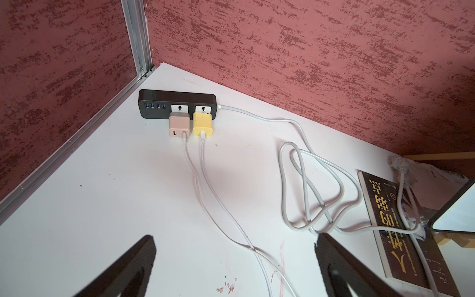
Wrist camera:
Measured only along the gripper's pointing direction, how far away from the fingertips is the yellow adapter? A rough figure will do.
0.29 m
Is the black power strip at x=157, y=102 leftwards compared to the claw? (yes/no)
Yes
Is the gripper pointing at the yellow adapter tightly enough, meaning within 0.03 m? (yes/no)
No
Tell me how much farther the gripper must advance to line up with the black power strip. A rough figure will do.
0.28 m
